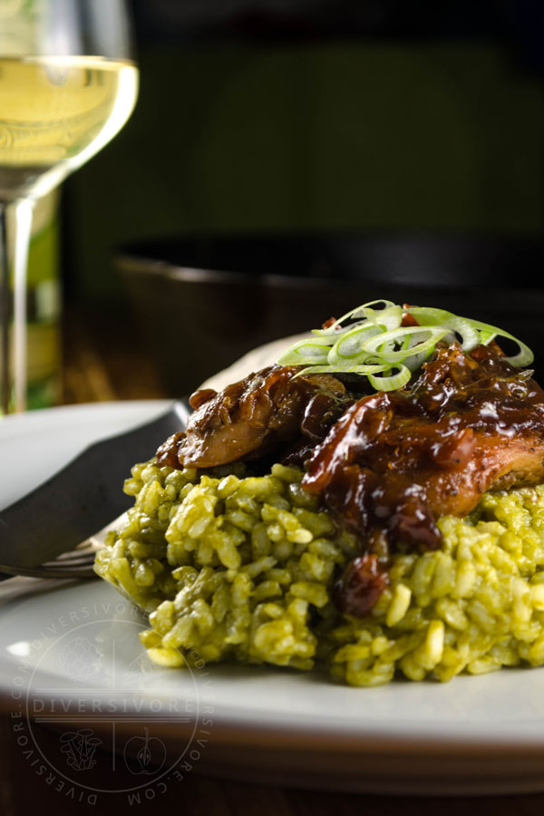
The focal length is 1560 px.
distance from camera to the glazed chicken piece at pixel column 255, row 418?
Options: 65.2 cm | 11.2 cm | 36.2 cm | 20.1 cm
36.2 cm
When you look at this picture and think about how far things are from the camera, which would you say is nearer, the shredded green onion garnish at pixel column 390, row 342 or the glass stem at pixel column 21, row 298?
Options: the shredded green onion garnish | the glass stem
the shredded green onion garnish
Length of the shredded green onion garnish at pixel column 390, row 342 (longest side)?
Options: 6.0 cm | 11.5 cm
6.0 cm
